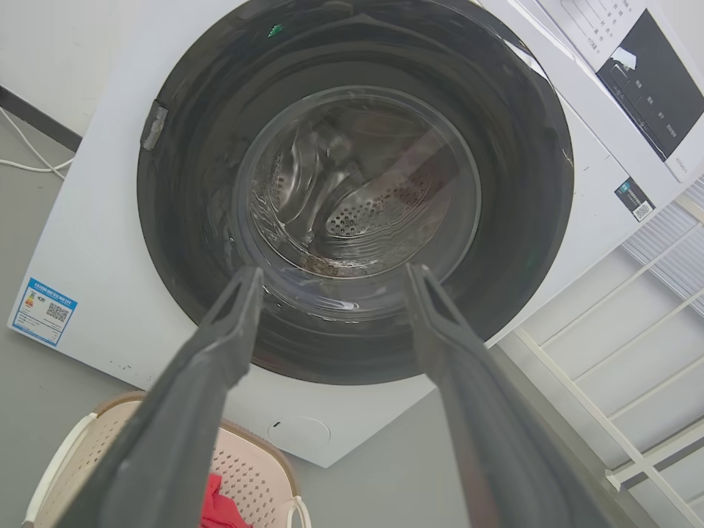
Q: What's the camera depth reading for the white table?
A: not visible
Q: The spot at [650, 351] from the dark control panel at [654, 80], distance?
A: ~175.6 centimetres
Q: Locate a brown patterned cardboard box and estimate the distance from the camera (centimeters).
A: not in view
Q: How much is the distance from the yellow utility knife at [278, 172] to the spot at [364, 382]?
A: can't see any yellow utility knife
